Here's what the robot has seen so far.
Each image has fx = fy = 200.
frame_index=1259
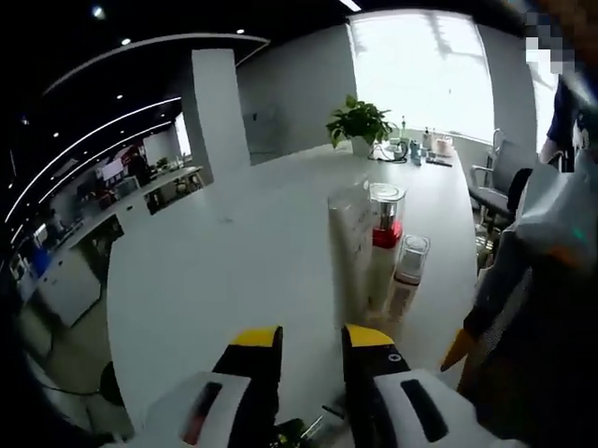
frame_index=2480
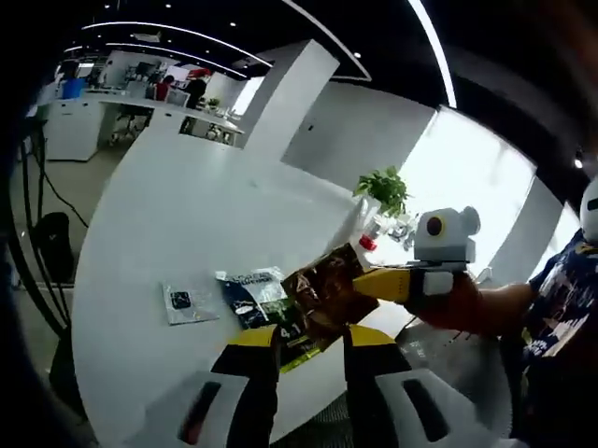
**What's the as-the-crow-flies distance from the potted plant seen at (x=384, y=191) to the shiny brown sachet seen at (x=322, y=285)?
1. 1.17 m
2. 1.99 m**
1. 1.17 m

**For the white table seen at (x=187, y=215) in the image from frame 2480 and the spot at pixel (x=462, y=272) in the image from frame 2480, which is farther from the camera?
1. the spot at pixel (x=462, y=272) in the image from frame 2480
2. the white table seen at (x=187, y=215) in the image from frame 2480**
2. the white table seen at (x=187, y=215) in the image from frame 2480

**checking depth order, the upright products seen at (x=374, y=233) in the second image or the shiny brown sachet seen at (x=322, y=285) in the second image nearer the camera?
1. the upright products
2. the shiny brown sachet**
2. the shiny brown sachet

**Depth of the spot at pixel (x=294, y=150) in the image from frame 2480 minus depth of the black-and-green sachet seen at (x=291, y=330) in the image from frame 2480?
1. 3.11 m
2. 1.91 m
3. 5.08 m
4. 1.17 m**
1. 3.11 m

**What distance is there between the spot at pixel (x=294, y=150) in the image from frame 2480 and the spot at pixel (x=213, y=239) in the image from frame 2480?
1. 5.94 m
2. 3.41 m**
2. 3.41 m

